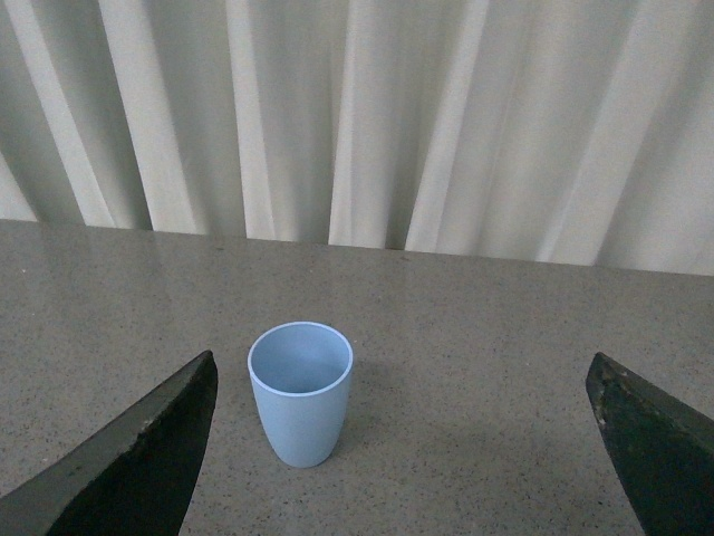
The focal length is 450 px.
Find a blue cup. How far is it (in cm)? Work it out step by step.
Pixel: (298, 360)
Endpoints: (293, 323), (321, 462)
Apparent size = sqrt((321 - 293)^2 + (462 - 323)^2) = 142 px
True size ≈ 11.6 cm
Depth = focal length * true size / apparent size = 450 * 11.6 / 142 = 36.8 cm
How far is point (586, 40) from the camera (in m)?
0.498
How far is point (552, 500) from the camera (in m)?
0.344
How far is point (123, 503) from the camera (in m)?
0.066
